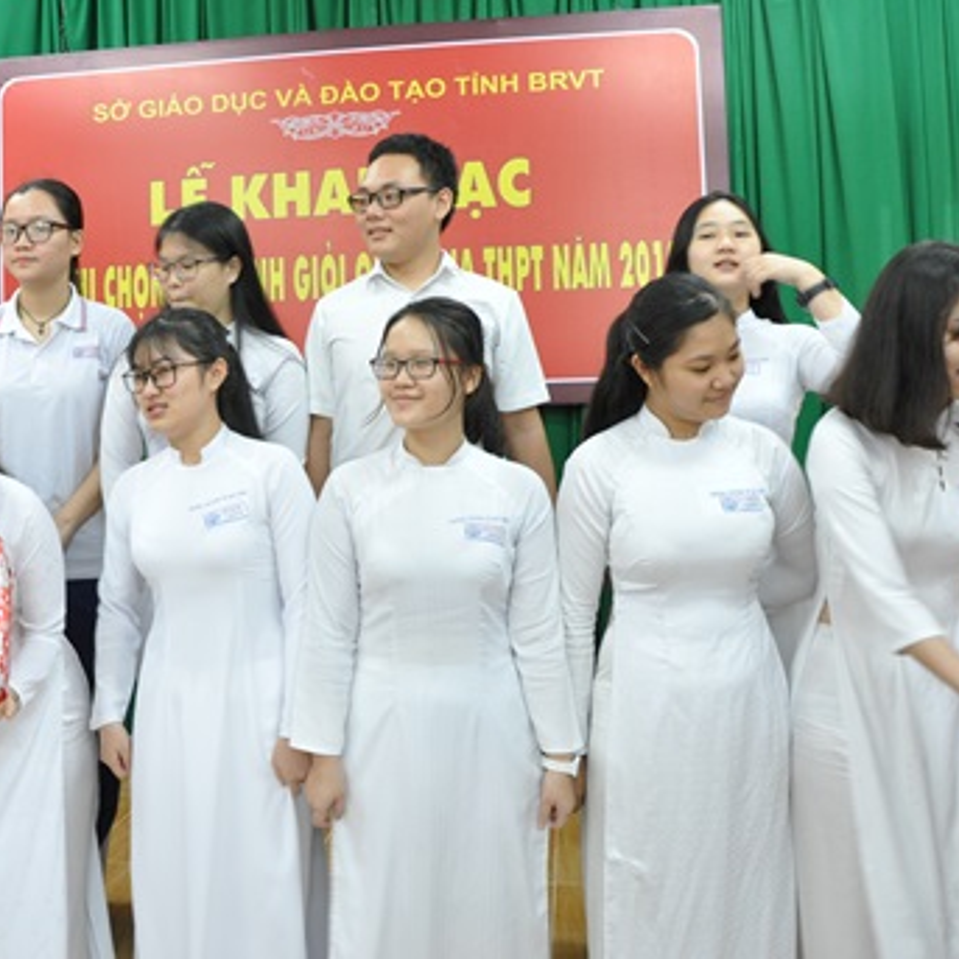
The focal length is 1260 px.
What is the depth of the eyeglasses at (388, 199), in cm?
256.0
